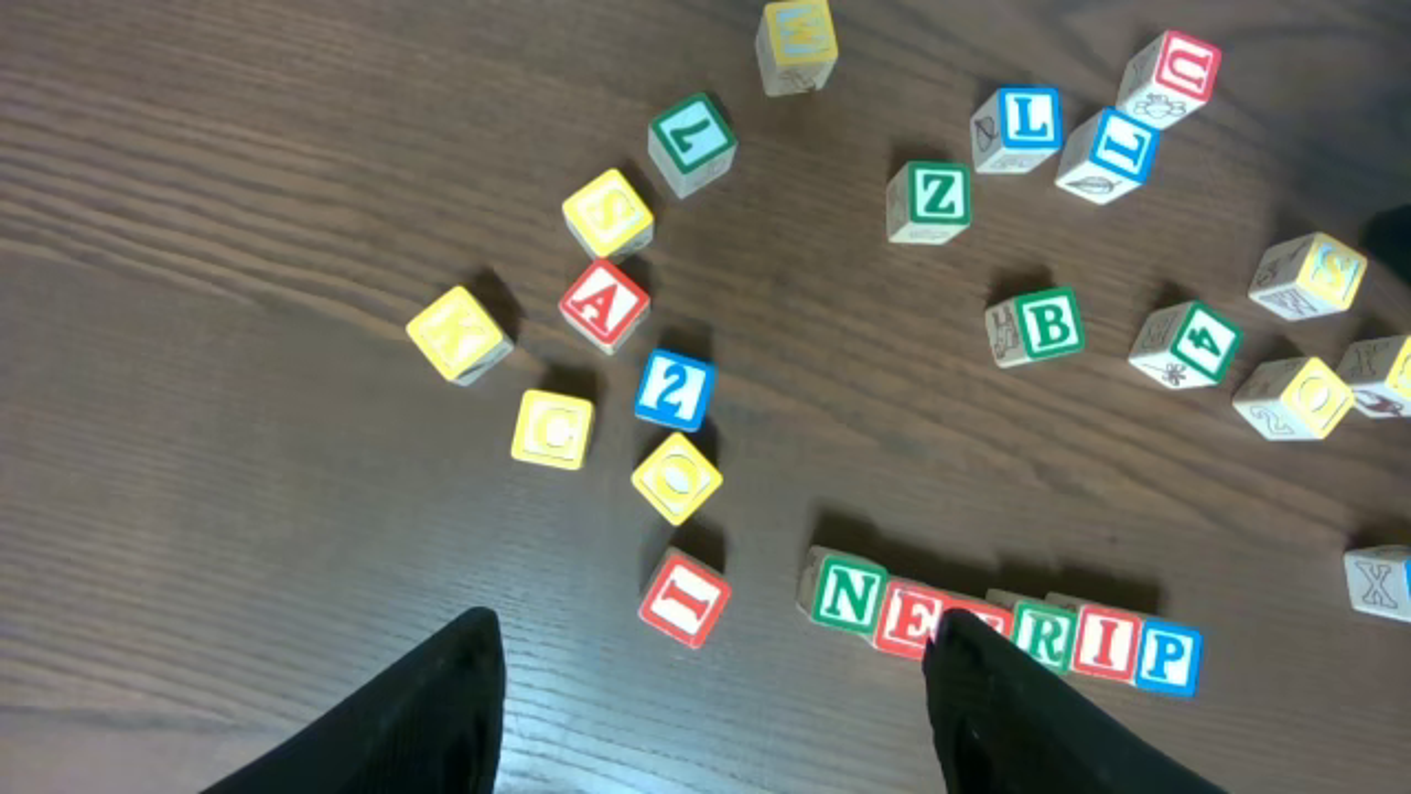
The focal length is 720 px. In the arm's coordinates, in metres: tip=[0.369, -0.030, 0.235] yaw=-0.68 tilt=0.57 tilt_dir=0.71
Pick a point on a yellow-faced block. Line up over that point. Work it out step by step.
Yellow-faced block: pixel (677, 481)
Spot straight below the gripper: (646, 524)
Offset right in the picture ≈ 0.011 m
Offset up in the picture ≈ 0.021 m
Picture right, in the arm's axes = (cos(yaw), sin(yaw)) = (cos(-0.68), sin(-0.68)) = (0.778, -0.629)
Picture up, in the arm's axes = (-sin(yaw), cos(yaw)) = (0.629, 0.778)
Move = offset right × picture right + offset up × picture up = 0.011 × (0.778, -0.629) + 0.021 × (0.629, 0.778) = (0.022, 0.009) m
Target = tip + move = (0.369, -0.030) + (0.022, 0.009) = (0.391, -0.021) m
Distance to move = √(0.022² + 0.009²) = 0.024 m
Lined up before moving (within 0.02 m)? 0.024 ≥ 0.02, so no
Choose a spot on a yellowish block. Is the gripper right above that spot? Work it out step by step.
Yellowish block: pixel (464, 342)
Spot straight below the gripper: (646, 524)
Offset right in the picture ≈ -0.081 m
Offset up in the picture ≈ 0.078 m
Picture right, in the arm's axes = (cos(yaw), sin(yaw)) = (cos(-0.68), sin(-0.68)) = (0.778, -0.629)
Picture up, in the arm's axes = (-sin(yaw), cos(yaw)) = (0.629, 0.778)
Move = offset right × picture right + offset up × picture up = -0.081 × (0.778, -0.629) + 0.078 × (0.629, 0.778) = (-0.014, 0.112) m
Target = tip + move = (0.369, -0.030) + (-0.014, 0.112) = (0.355, 0.082) m
Distance to move = √((-0.014)² + 0.112²) = 0.113 m
Lined up (within 0.02 m)? 0.113 ≥ 0.02, so no
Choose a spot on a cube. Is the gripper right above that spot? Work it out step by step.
Cube: pixel (1187, 340)
Spot straight below the gripper: (646, 524)
Offset right in the picture ≈ 0.251 m
Offset up in the picture ≈ 0.089 m
Picture right, in the arm's axes = (cos(yaw), sin(yaw)) = (cos(-0.68), sin(-0.68)) = (0.778, -0.629)
Picture up, in the arm's axes = (-sin(yaw), cos(yaw)) = (0.629, 0.778)
Move = offset right × picture right + offset up × picture up = 0.251 × (0.778, -0.629) + 0.089 × (0.629, 0.778) = (0.251, -0.089) m
Target = tip + move = (0.369, -0.030) + (0.251, -0.089) = (0.620, -0.119) m
Distance to move = √(0.251² + (-0.089)²) = 0.266 m
Lined up (within 0.02 m)? 0.266 ≥ 0.02, so no
